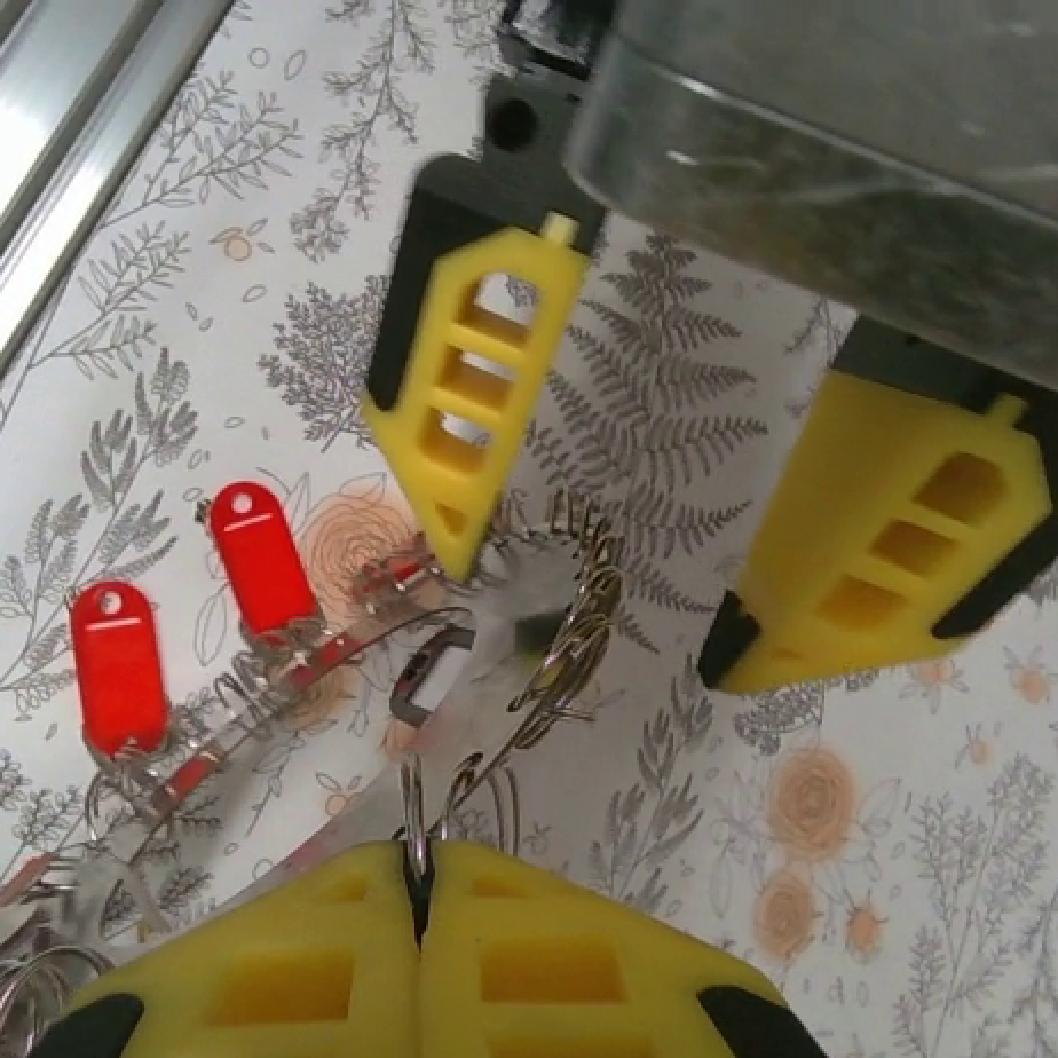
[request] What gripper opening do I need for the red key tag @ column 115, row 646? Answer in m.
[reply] 0.022
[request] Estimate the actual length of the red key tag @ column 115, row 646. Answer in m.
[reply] 0.045
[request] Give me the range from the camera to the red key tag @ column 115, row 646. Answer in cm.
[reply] 24.4
